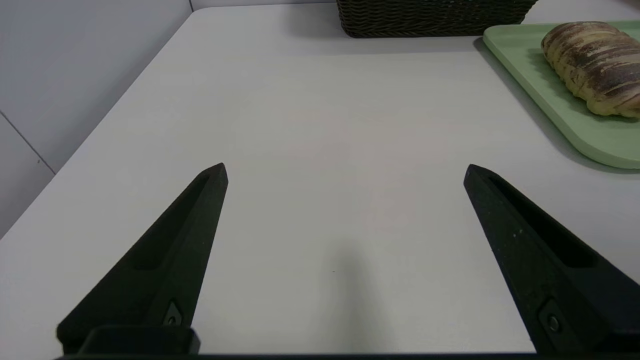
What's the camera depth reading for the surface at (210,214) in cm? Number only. 10.5
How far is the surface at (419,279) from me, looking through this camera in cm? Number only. 18.6
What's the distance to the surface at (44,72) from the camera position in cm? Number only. 27.1
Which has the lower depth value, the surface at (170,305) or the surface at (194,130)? surface at (170,305)
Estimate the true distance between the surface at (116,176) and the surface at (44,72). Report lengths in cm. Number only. 11.4
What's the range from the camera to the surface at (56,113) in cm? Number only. 28.1
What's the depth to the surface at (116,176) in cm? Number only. 25.7
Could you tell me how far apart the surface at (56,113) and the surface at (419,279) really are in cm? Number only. 32.6
